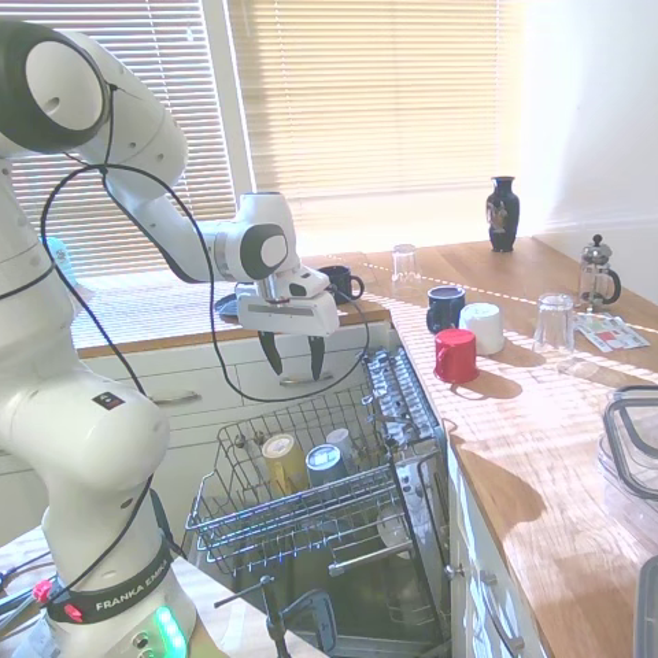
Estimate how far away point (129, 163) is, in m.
0.609
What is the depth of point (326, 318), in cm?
93.6
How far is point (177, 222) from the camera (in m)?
0.820
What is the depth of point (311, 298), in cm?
92.2
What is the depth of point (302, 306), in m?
0.949
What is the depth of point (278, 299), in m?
0.947
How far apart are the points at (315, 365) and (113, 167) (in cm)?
49.0
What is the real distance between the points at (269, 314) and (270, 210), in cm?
20.2
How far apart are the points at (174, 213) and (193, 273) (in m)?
0.095
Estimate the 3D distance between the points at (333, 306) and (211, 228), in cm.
24.1
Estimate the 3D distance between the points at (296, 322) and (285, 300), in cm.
4.5
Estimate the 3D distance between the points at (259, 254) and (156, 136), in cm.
23.7
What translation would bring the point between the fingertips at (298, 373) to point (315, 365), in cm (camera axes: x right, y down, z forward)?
4.2, -1.9, -4.1
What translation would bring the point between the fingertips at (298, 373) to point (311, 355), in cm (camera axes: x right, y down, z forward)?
3.5, -3.7, -4.7
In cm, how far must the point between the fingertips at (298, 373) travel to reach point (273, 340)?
7.9
